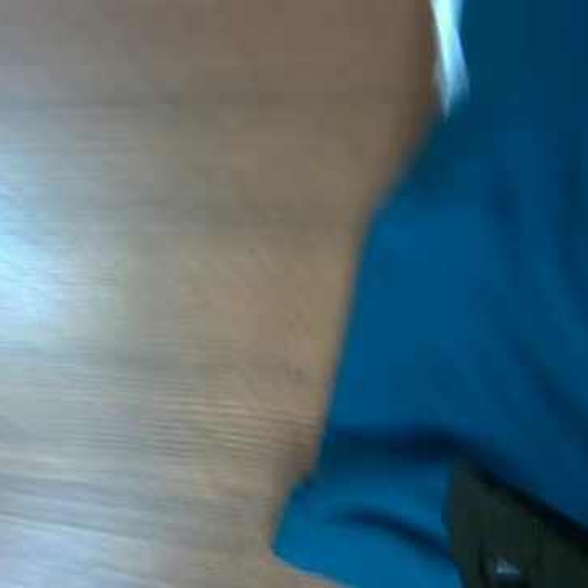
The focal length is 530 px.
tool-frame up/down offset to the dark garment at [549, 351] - 1.0 in down
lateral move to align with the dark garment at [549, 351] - 4.5 in right
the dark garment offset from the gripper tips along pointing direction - 3.5 in
